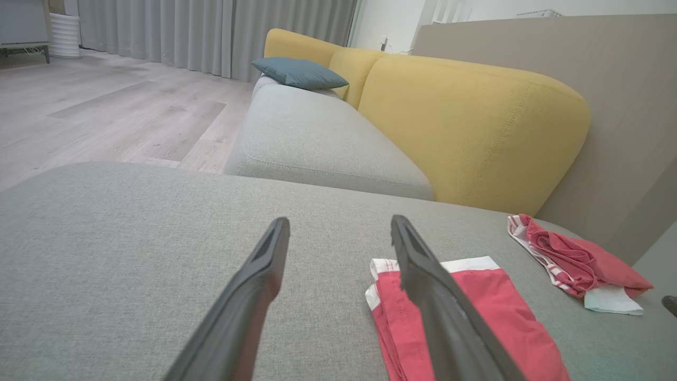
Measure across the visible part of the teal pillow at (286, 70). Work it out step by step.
True size ≈ 64.9 cm
Endpoints: (252, 62), (347, 84)
Size in the image = sqrt((347 - 252)^2 + (84 - 62)^2) = 98 px
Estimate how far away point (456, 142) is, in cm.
73.1
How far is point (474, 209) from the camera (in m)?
0.545
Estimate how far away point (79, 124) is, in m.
1.201
